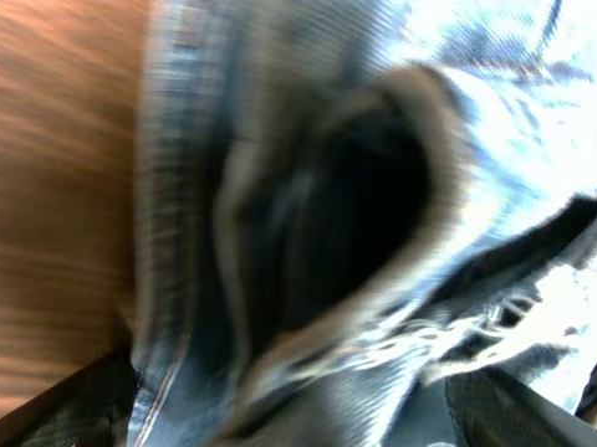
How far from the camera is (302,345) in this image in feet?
0.282

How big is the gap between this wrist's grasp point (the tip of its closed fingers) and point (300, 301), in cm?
1.6

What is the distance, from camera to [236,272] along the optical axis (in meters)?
0.094

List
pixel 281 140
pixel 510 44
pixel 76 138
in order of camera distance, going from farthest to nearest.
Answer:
1. pixel 510 44
2. pixel 281 140
3. pixel 76 138

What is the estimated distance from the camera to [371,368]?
0.094 meters

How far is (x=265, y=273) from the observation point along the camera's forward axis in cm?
9.6

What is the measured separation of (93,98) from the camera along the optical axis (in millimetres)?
67

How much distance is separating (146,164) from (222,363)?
5.1 centimetres

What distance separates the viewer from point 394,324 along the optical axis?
91 mm

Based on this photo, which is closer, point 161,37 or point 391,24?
point 161,37

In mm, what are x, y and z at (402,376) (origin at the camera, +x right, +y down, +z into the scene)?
(25, 38, 99)

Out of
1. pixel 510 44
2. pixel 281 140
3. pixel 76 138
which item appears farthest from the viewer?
pixel 510 44

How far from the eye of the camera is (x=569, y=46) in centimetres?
12.8

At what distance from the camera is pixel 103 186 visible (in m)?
0.075

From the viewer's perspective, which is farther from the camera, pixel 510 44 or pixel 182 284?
pixel 510 44

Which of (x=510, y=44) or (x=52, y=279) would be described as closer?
(x=52, y=279)

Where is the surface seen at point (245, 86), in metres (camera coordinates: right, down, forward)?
(-0.011, -0.028, 0.082)

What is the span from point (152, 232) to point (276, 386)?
44 millimetres

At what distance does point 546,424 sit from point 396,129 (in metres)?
0.061

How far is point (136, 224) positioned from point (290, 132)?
0.124ft

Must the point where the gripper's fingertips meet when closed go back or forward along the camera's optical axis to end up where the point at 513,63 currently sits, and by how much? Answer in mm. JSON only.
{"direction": "forward", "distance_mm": 22}

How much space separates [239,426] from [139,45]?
8.5cm

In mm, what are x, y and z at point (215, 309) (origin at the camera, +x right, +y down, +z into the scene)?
(-20, 20, 95)

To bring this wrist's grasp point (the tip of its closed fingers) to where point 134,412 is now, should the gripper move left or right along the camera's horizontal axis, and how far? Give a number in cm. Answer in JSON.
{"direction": "left", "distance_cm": 3.7}

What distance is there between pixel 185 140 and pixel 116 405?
0.058 metres

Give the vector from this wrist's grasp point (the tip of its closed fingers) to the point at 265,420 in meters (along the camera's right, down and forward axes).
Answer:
(-0.006, 0.013, 0.000)

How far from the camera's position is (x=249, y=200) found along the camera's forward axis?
9.0cm
